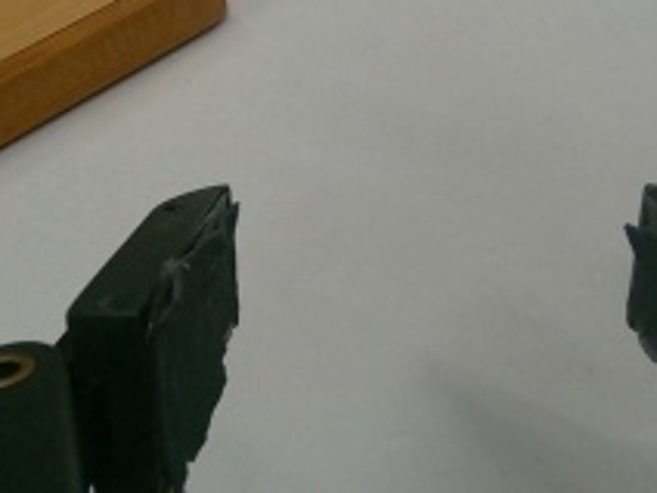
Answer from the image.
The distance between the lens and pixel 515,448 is 138 millimeters.
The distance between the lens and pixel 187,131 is 201 millimeters.
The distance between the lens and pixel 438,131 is 185 millimeters.
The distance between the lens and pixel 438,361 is 150 millimeters.
